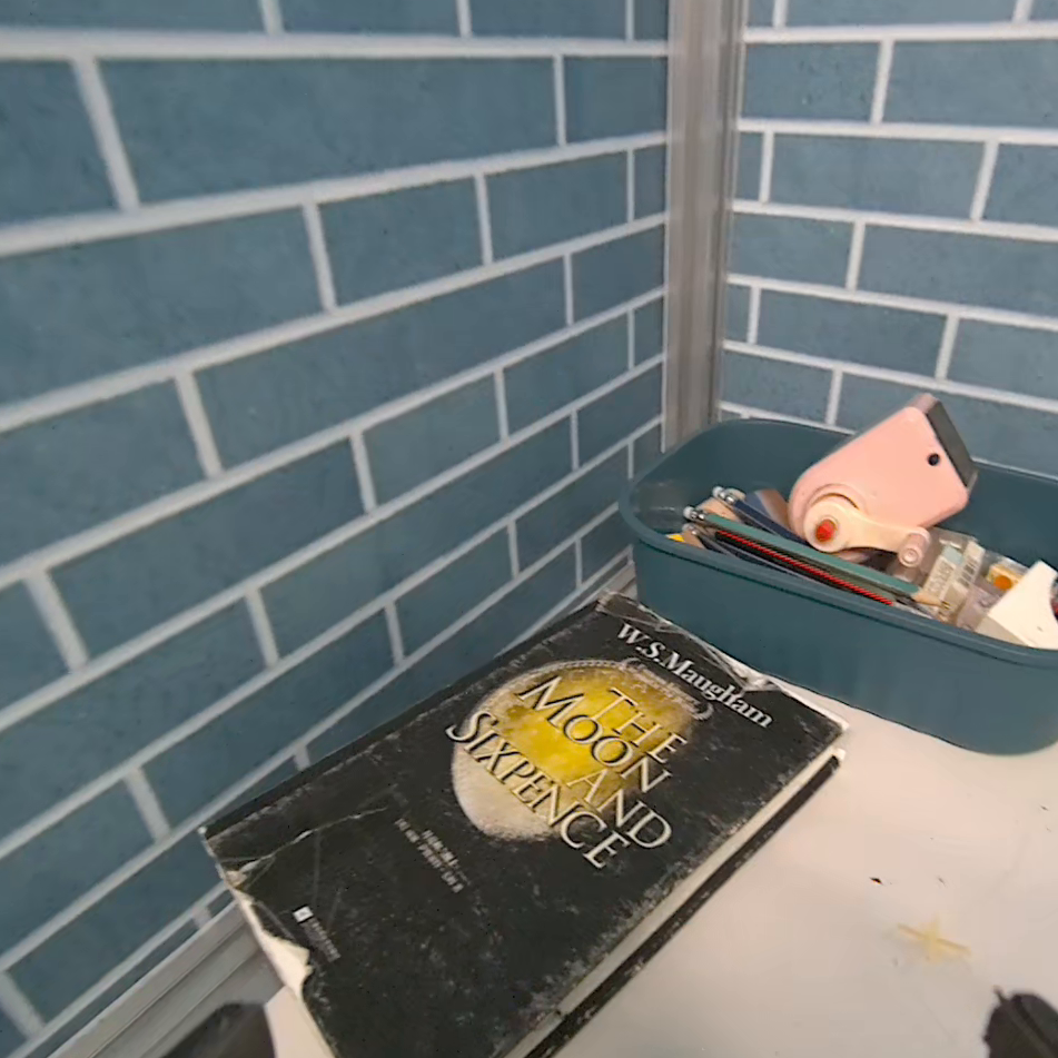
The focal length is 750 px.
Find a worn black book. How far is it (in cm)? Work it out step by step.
Position in the image: (484, 861)
Opposite edges: (306, 1005), (795, 698)
Size in the image = sqrt((795 - 306)**2 + (1005 - 698)**2) = 577 px
True size ~ 21.3 cm
Depth = focal length * true size / size in the image = 750 * 21.3 / 577 = 27.7 cm
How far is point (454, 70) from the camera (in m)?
0.307
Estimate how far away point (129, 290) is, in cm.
22.8
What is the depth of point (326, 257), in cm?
28.1
